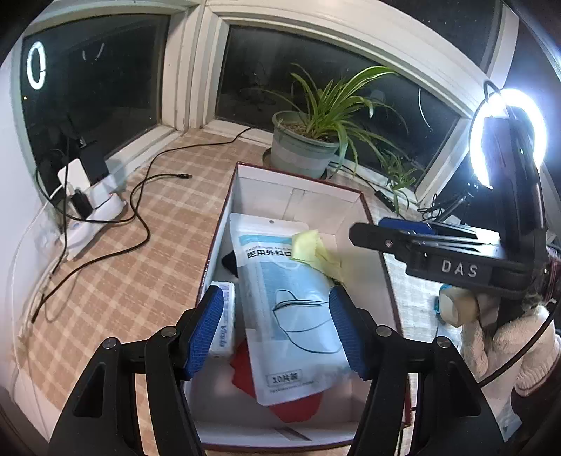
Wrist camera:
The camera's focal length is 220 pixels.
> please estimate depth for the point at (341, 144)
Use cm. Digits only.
29.4
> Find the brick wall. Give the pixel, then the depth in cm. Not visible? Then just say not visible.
not visible
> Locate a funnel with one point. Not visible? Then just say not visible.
not visible
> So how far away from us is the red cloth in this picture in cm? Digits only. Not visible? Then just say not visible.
15.6
